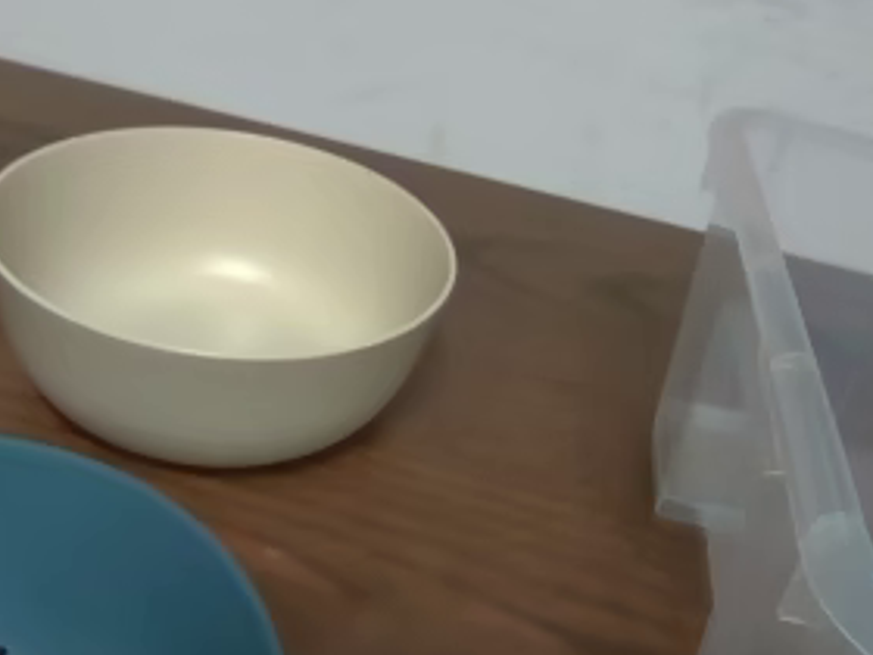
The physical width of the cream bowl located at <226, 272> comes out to 15.0 cm.
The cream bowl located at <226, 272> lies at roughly 44.7 cm from the camera.
